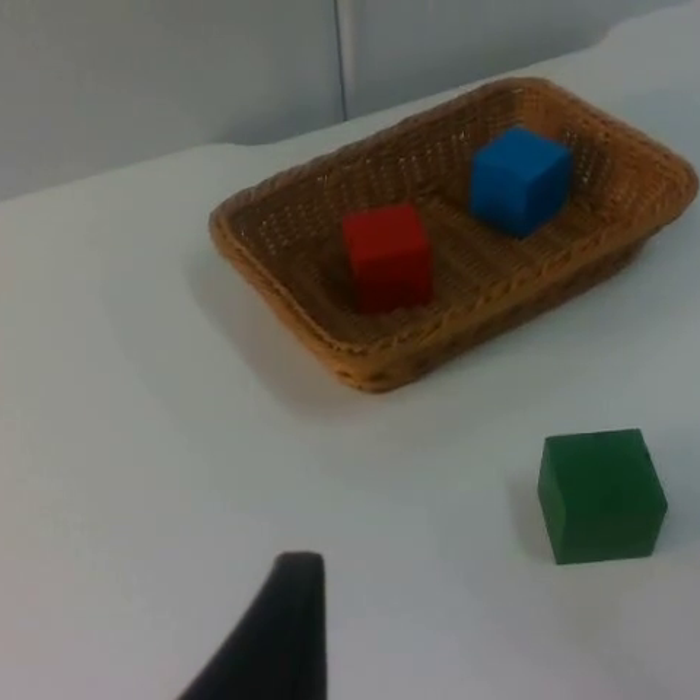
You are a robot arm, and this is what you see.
[request] Please work out how wide the green cube @ x=601, y=495 is.
[A] 13cm
[B] 6cm
[reply] B
[request] How much distance separates the camera from the basket @ x=358, y=366?
[A] 50cm
[B] 32cm
[C] 21cm
[reply] A
